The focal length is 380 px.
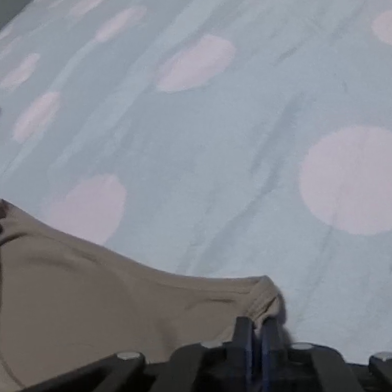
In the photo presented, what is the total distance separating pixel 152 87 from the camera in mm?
315

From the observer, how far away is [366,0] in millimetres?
281

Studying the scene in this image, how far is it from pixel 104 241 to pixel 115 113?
123 mm

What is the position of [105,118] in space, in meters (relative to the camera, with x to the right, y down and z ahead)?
(-0.078, -0.066, 0.318)

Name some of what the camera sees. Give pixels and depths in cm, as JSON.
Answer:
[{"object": "garment", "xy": [85, 296], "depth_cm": 20.9}]

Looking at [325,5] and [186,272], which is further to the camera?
[325,5]

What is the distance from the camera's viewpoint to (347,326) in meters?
0.16

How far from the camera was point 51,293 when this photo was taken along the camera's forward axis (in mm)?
235

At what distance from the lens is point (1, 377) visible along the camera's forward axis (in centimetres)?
20.5

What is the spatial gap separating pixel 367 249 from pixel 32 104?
1.270 feet

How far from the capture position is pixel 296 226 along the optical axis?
194 mm

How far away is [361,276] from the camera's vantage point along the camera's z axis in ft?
0.55

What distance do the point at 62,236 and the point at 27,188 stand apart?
9.0 centimetres

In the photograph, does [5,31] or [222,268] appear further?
[5,31]

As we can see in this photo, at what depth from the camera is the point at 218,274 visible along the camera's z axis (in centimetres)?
19.8

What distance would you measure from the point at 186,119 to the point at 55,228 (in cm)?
12.4

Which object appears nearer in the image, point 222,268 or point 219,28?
point 222,268

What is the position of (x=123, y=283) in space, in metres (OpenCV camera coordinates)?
(-0.039, 0.045, 0.195)
